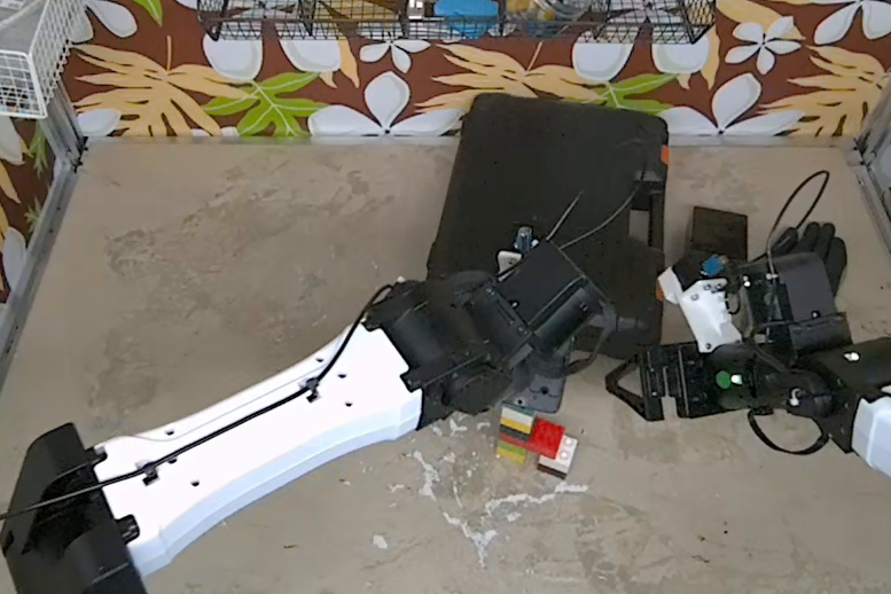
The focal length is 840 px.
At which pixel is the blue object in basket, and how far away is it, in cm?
(462, 7), 95.9 cm
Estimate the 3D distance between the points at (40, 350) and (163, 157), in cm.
34.1
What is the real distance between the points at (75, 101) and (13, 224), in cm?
20.9
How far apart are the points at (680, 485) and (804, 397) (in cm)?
33.6
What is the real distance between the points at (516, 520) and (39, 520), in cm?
55.5
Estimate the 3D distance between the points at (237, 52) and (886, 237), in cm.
93.0
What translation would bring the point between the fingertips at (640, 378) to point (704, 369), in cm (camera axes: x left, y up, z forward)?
-3.2, 2.6, -10.0
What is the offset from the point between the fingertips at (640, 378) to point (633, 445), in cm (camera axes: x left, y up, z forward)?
-1.6, -9.1, 9.3
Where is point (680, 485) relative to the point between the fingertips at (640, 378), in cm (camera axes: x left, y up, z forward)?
-6.0, -12.8, 6.6
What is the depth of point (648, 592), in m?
0.84
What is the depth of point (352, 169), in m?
1.20
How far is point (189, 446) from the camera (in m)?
0.45
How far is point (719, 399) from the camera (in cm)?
74.0
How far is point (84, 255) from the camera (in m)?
1.11
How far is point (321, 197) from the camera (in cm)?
116.9
